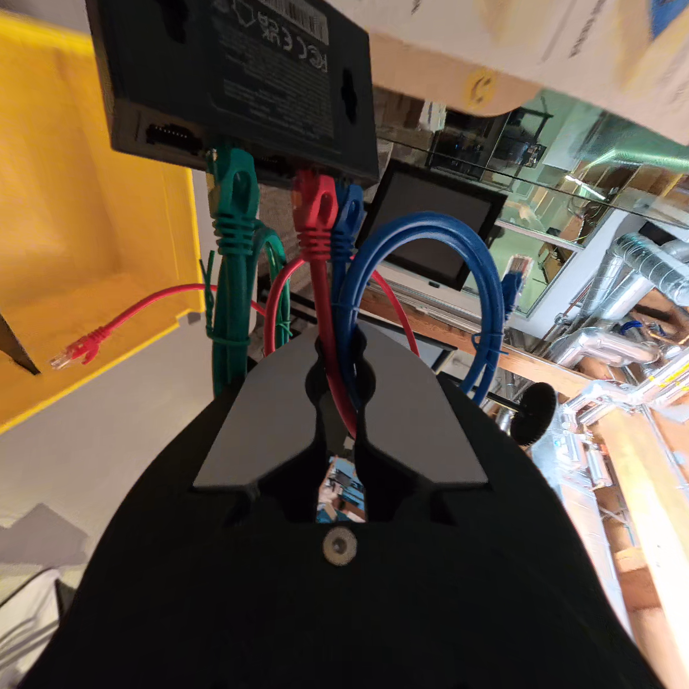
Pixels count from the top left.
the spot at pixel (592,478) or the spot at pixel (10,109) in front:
the spot at pixel (10,109)
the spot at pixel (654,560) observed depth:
170 centimeters
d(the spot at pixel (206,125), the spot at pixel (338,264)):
6 centimeters
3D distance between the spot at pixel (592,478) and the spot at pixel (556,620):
312 centimeters
